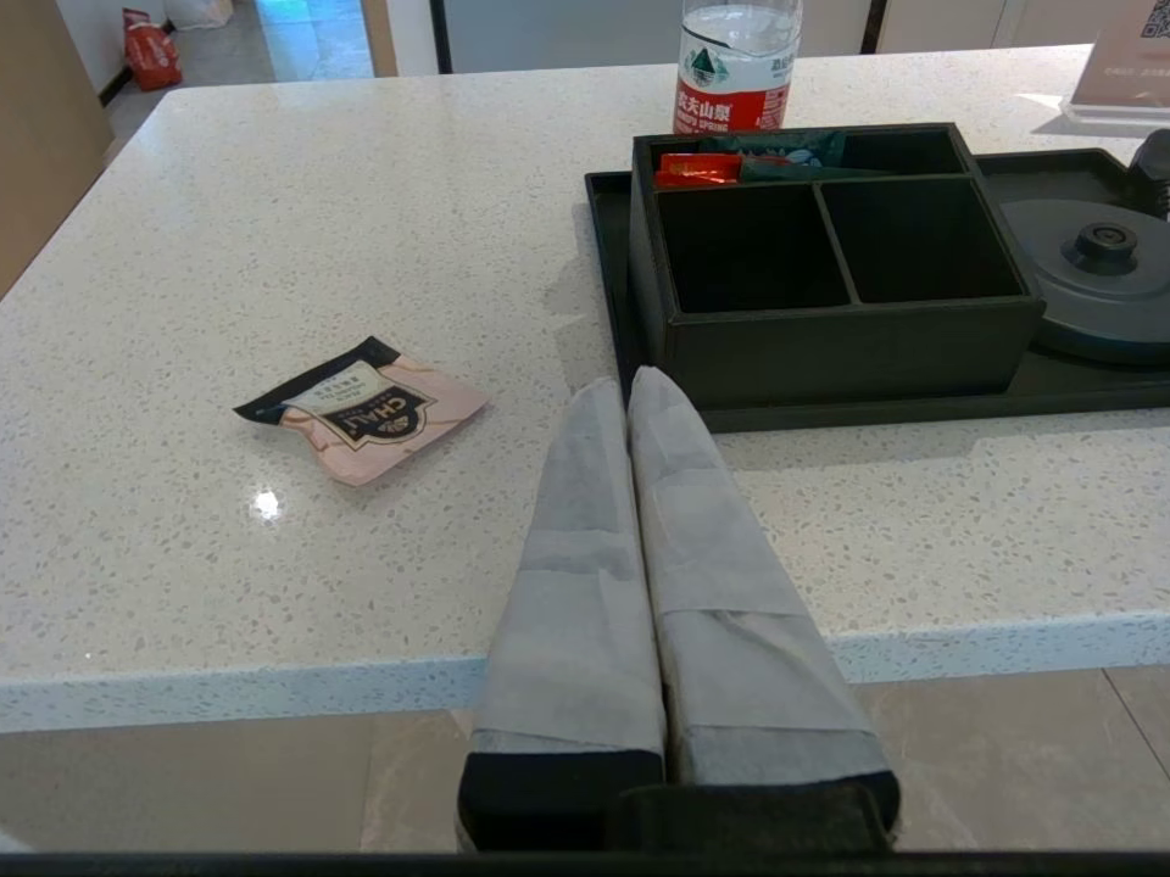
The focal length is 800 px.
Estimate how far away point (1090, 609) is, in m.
0.304
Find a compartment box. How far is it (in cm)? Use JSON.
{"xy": [829, 290], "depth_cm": 36.0}
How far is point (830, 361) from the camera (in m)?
0.352
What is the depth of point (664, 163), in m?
0.393
